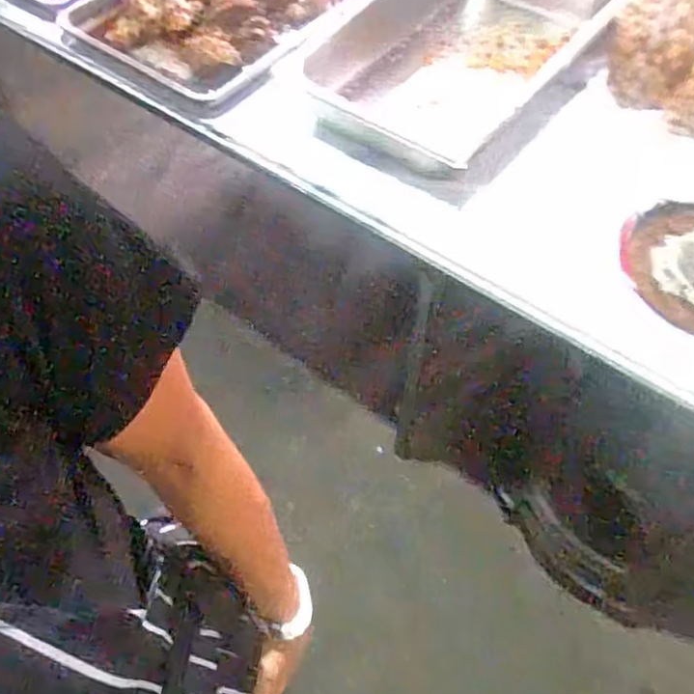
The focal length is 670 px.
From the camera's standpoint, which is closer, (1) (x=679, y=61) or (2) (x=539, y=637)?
(1) (x=679, y=61)

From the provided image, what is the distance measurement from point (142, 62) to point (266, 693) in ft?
3.058

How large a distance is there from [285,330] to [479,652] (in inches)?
31.07

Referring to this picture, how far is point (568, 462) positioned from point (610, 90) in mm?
704

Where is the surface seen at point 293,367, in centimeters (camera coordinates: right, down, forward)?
(-12.4, 4.6, 155.1)

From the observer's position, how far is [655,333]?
1049 mm

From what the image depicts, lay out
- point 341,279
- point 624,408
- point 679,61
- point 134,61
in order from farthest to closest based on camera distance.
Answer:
point 341,279 > point 624,408 > point 134,61 > point 679,61

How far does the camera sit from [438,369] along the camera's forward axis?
141.9 centimetres

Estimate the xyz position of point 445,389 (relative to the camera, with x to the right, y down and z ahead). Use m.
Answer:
(0.203, 0.088, 1.429)

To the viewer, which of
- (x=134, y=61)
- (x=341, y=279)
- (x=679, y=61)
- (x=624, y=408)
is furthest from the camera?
(x=341, y=279)

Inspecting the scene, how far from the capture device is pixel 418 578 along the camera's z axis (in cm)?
150.3

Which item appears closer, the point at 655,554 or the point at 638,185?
the point at 638,185

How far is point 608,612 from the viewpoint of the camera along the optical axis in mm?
1359

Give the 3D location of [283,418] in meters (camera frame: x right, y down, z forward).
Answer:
(-0.151, 0.167, 1.579)

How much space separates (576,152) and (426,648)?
3.432 feet

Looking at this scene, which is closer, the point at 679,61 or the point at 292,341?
the point at 679,61

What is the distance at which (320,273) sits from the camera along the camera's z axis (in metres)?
1.439

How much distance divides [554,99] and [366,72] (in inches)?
11.49

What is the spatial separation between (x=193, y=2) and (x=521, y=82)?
1.882 feet

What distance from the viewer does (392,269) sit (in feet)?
4.453

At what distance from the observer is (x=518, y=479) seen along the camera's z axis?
1.414 meters

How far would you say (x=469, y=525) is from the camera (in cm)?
146.8

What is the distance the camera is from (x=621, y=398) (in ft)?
4.232
